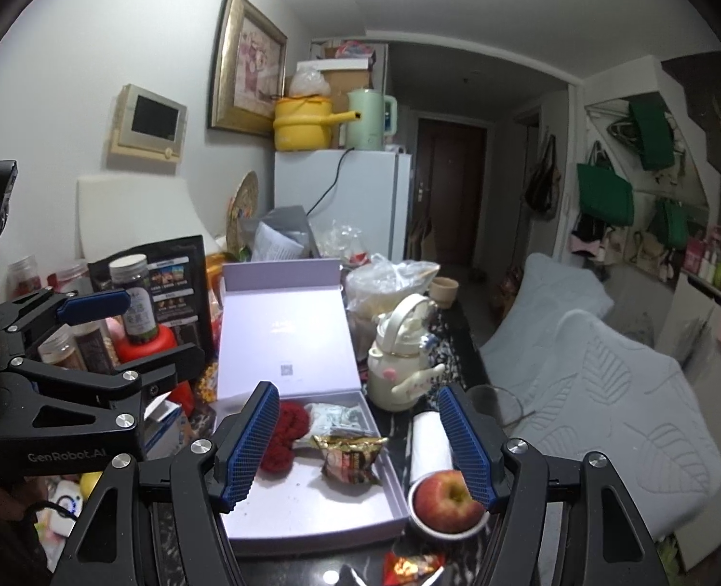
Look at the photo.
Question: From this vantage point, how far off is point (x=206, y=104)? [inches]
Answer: 25.4 in.

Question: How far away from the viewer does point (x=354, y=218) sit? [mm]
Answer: 1068 mm.

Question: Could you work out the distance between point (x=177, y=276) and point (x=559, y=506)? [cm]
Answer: 72.6 cm.

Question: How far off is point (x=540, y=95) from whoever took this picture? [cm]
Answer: 169.9 cm.

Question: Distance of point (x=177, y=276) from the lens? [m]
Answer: 0.430 m.

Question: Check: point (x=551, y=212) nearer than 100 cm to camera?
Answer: No.

